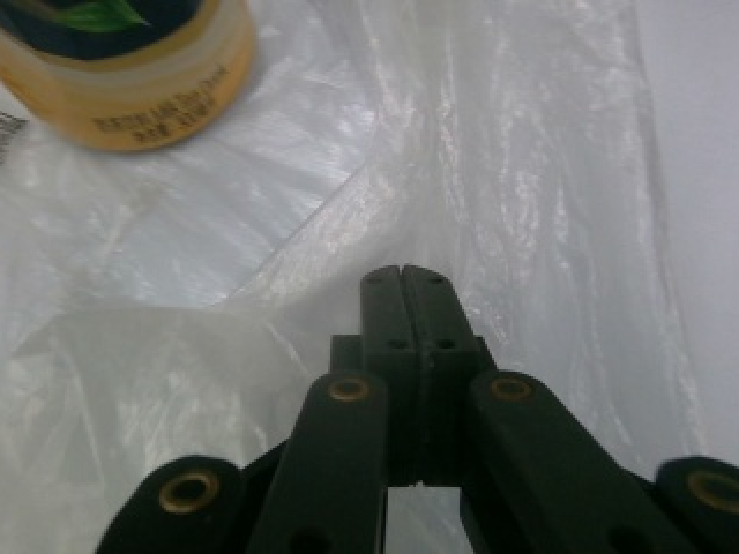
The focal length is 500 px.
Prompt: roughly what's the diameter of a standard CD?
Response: about 12 cm

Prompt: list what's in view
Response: A yellow-orange container with printed text, a clear plastic bag on a white surface, and a black gripper.

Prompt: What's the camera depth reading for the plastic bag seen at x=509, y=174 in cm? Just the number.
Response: 11.5

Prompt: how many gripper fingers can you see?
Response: two

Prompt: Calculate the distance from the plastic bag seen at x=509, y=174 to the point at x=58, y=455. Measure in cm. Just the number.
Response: 10.9

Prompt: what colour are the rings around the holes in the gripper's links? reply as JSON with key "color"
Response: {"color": "gold"}

